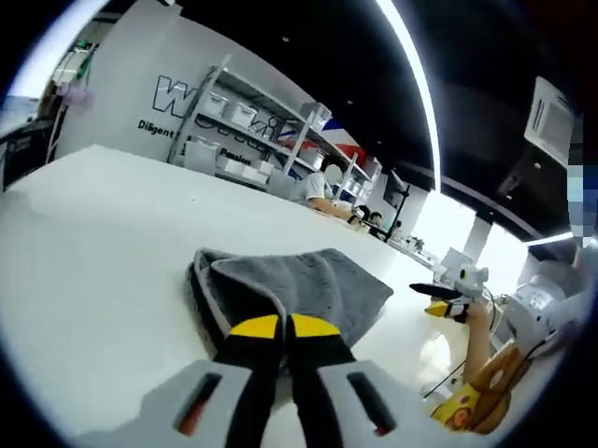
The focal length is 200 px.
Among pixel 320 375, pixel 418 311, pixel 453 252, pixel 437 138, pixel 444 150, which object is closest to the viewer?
pixel 320 375

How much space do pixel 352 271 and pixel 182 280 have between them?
1.011ft

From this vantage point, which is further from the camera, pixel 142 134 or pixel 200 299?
pixel 142 134

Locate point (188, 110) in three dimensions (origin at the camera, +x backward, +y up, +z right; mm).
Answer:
(-1925, 1469, -1368)

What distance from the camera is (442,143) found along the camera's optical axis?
2.772m

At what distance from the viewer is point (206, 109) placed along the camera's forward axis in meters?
1.826

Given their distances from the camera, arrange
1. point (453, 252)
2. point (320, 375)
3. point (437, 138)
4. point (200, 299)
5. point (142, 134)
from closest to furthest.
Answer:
1. point (320, 375)
2. point (200, 299)
3. point (142, 134)
4. point (437, 138)
5. point (453, 252)

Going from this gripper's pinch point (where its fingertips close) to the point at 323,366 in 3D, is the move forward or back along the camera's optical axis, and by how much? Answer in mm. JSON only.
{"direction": "back", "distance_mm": 60}

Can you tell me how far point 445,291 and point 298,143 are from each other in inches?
109.28

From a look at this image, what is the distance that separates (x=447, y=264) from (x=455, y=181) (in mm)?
2156

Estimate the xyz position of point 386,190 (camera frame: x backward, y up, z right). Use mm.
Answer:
(-2011, 390, 1007)

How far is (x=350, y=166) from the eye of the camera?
153.24 inches

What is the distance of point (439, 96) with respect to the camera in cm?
175.4

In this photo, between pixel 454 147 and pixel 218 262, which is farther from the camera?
pixel 454 147

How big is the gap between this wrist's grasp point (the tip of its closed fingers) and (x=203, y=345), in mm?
97

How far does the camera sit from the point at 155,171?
0.632 m

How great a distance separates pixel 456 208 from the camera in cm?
418.1

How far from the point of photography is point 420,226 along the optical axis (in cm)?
478.2

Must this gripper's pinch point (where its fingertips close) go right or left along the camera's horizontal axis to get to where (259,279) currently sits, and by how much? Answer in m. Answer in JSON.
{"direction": "left", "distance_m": 0.039}

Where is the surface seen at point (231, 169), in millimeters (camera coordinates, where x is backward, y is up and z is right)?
(-2329, 713, -813)

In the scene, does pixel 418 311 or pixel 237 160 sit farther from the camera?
pixel 237 160

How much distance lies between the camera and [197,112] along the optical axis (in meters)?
1.790

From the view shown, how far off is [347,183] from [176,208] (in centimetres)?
422.1

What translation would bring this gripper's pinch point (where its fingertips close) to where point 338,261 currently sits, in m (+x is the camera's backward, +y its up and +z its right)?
(-0.270, -0.023, 0.091)

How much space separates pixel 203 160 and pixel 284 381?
177.8 centimetres

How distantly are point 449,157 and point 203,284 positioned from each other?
4.654 metres

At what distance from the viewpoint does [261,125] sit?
2.773 meters
